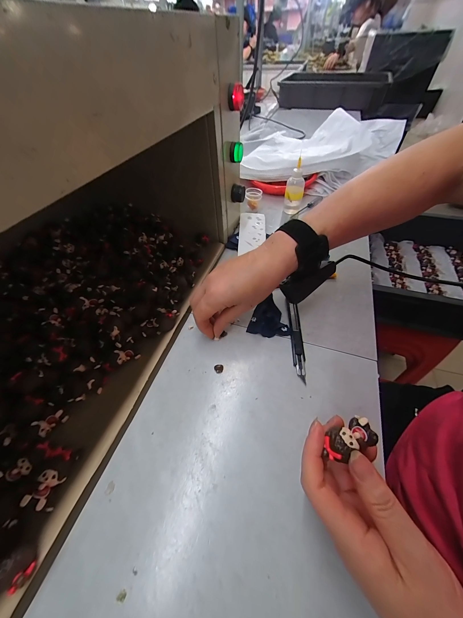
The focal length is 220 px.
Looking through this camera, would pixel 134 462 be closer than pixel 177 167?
Yes

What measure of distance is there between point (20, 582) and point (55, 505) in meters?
0.043

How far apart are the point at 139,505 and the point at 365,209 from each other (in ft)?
1.192

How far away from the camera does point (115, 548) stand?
0.187 m

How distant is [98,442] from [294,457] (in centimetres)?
20.0

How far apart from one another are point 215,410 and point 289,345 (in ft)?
0.421

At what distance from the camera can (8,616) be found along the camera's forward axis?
160mm

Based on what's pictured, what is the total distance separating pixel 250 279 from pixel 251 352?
4.26 inches

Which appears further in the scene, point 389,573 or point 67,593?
point 67,593

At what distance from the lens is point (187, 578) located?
0.176 metres

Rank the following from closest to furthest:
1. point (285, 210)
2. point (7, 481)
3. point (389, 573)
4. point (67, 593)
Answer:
point (389, 573)
point (67, 593)
point (7, 481)
point (285, 210)

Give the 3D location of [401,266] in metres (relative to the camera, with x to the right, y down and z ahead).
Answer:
(0.542, -0.137, 0.707)

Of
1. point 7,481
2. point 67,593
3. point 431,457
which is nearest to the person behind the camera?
point 67,593

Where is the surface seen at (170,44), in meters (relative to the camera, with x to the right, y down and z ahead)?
(-0.053, -0.231, 0.193)

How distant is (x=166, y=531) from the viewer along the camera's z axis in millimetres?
194

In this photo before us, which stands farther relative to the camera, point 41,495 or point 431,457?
point 431,457

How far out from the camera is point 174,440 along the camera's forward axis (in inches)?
9.35

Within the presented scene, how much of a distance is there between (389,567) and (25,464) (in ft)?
0.963

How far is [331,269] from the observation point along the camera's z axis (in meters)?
0.287

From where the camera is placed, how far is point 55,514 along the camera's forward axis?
0.621 feet

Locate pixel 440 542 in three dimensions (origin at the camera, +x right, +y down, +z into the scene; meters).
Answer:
(0.212, 0.235, 0.224)

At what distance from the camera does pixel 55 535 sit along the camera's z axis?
18.2cm

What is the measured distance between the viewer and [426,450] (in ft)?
0.940
